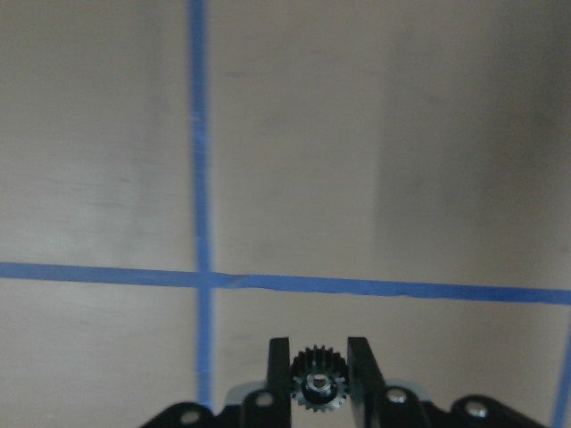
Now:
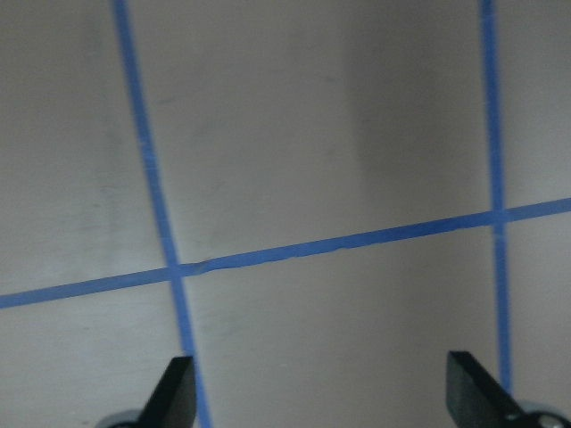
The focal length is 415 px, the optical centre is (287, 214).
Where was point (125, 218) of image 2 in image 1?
[156, 203]
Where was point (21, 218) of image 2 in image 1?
[27, 174]
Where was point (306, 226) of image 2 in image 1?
[367, 260]
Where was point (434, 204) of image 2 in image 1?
[516, 269]
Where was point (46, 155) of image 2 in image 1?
[77, 105]
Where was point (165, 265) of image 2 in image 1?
[195, 269]
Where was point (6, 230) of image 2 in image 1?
[4, 184]
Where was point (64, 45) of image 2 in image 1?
out of view
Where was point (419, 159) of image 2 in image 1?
[515, 214]
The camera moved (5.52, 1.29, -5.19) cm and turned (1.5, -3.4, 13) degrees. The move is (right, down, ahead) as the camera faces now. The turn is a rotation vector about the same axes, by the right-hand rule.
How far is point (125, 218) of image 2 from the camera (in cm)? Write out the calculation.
In image 1: (156, 203)
Lens distortion: small
With the camera's turn undone = (156, 203) rotated by (-1.5, 3.4, -13) degrees = (184, 240)
Disparity in x = 184 - 125 = 59 px
Pixels from centre = 184 - 287 = -103 px
Depth = (focal length · move right - pixels from centre · move ahead) / disparity = (415 · 5.52 - (-103) · (-5.19)) / 59 = (2290.8 - 534.57) / 59 = 1756.23 / 59 = 29.8 cm
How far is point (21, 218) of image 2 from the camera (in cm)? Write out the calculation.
In image 1: (27, 174)
Lens distortion: small
With the camera's turn undone = (27, 174) rotated by (-1.5, 3.4, -13) degrees = (59, 241)
Disparity in x = 59 - 21 = 38 px
Pixels from centre = 59 - 287 = -228 px
Depth = (focal length · move right - pixels from centre · move ahead) / disparity = (415 · 5.52 - (-228) · (-5.19)) / 38 = (2290.8 - 1183.32) / 38 = 1107.48 / 38 = 29.1 cm
